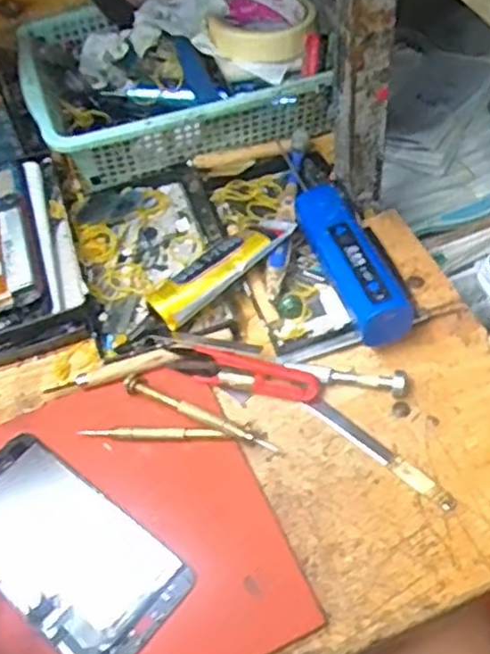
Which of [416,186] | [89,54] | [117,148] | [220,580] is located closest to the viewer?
[220,580]

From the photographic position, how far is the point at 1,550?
441 millimetres

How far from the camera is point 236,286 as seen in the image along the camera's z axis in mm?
494

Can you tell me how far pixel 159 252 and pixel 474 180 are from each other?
1.134 feet

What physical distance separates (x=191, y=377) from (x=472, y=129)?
435 mm

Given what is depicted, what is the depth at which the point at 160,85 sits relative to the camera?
0.60 metres

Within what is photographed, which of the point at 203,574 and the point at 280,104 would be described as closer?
the point at 203,574

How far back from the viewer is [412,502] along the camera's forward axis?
0.41 m

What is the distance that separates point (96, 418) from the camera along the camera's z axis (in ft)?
1.48

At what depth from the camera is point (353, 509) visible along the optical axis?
0.41 meters

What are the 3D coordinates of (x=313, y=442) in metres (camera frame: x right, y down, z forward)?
(0.043, 0.072, 0.436)

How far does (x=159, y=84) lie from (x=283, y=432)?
12.80 inches

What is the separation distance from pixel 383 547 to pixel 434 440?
7.7cm

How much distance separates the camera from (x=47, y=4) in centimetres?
59.1

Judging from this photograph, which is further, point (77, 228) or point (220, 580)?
point (77, 228)

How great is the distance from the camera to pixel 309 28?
560mm

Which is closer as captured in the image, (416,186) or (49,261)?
(49,261)

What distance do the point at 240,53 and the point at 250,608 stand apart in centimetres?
42.8

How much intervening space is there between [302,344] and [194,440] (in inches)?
3.86

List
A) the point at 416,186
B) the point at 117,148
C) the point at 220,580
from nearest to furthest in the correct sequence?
the point at 220,580, the point at 117,148, the point at 416,186

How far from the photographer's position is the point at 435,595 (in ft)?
1.22

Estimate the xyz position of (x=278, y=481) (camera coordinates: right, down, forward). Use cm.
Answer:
(2.1, 9.4, 42.2)

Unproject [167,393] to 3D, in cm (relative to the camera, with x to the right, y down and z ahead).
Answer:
(-5.1, 4.4, 46.2)
